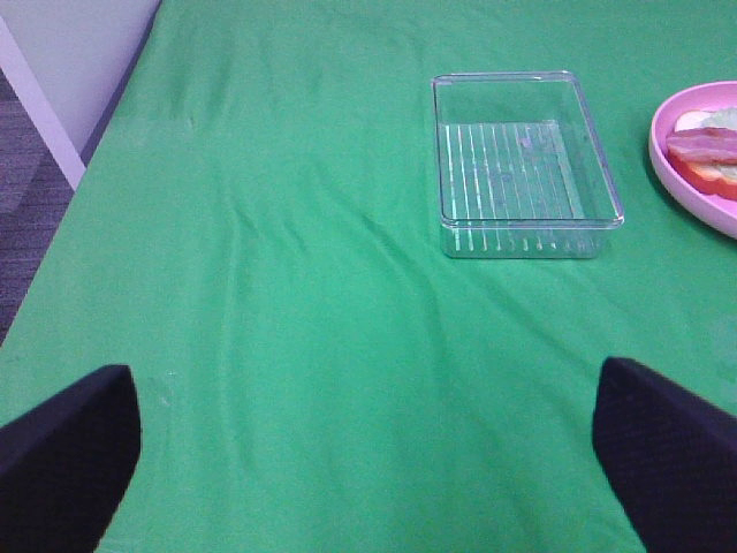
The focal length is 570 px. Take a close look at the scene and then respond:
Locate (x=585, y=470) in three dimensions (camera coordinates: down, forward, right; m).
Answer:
(0.134, 0.351, 0.134)

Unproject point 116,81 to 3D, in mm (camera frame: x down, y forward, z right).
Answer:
(-192, 648, -282)

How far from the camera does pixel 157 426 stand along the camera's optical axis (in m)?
0.38

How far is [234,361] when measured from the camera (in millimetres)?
407

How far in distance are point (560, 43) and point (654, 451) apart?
0.64m

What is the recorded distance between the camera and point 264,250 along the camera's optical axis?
0.47 meters

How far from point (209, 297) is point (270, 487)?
15.6 cm

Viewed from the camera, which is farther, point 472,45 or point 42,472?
point 472,45

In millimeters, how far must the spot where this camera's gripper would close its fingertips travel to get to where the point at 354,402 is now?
272

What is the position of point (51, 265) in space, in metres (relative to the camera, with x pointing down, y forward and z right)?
(0.012, 0.469, -0.257)

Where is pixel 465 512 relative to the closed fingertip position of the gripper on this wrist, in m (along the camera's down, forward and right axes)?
(0.122, 0.217, 0.059)

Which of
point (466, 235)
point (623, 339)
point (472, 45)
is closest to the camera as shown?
point (623, 339)

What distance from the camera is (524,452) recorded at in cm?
35.9

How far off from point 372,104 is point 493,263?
0.772 feet

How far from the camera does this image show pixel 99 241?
484 millimetres

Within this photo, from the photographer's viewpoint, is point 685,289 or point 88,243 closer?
point 685,289

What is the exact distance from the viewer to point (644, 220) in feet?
1.57

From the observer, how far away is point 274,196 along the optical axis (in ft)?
1.68

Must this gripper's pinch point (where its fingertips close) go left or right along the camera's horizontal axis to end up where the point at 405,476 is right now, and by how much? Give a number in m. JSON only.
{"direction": "right", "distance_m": 0.024}

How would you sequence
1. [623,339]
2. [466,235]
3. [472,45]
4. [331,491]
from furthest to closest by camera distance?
[472,45] > [466,235] > [623,339] > [331,491]

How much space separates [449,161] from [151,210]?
10.80 inches

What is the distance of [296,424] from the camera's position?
37.5 cm

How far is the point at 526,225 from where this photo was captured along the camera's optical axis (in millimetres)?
428

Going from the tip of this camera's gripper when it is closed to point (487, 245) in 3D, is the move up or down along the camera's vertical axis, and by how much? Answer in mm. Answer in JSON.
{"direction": "up", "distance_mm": 36}

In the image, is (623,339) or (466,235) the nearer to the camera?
(623,339)

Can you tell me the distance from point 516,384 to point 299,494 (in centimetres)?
15.9

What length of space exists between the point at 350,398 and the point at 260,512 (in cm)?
8.8
